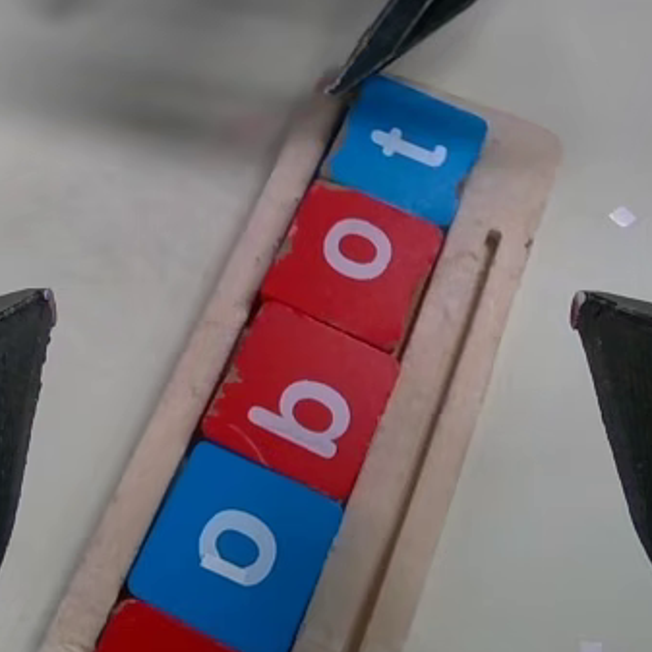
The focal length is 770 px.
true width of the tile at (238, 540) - 3 centimetres
